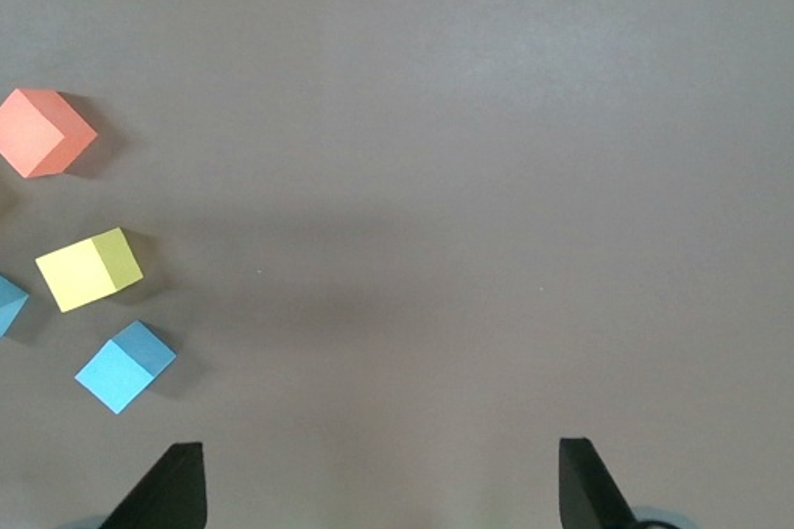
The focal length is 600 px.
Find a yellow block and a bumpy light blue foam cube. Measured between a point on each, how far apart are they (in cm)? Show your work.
Yellow block: at (92, 268), depth ~ 58.7 cm
Bumpy light blue foam cube: at (133, 357), depth ~ 61.7 cm
Gap in the image plane ~ 9.7 cm
Depth gap = 61.7 - 58.7 = 3.0 cm
Total distance = sqrt(gap in the image plane**2 + depth gap**2) = sqrt(9.7**2 + 3.0**2) = 10.2 cm
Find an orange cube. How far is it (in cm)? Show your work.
Position in the image: (36, 131)
Opposite edges: (8, 162), (67, 102)
Apparent size = sqrt((67 - 8)**2 + (162 - 102)**2) = 84 px
Real size ~ 8.1 cm
Depth = focal length * real size / apparent size = 600 * 8.1 / 84 = 57.9 cm
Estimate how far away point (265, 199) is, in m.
0.641
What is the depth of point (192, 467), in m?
0.141
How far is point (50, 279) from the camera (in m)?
0.590
